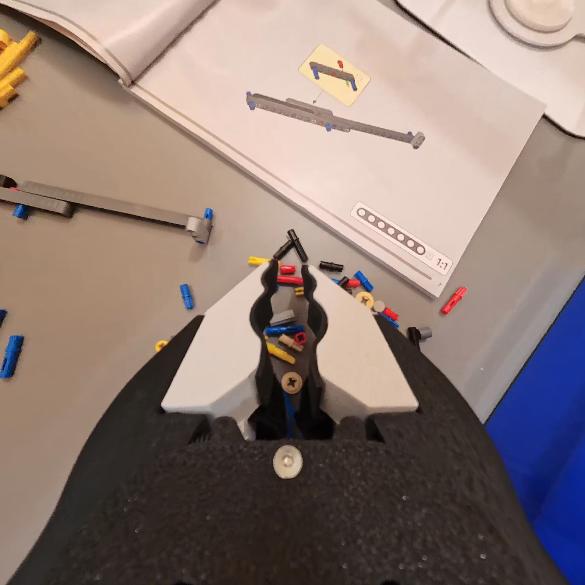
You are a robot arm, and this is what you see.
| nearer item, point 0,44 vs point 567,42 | point 0,44 |
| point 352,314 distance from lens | 4 inches |
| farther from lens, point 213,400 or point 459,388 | point 459,388 |
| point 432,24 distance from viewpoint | 8 inches |
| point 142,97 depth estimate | 7 inches |
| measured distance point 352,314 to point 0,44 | 12 inches |
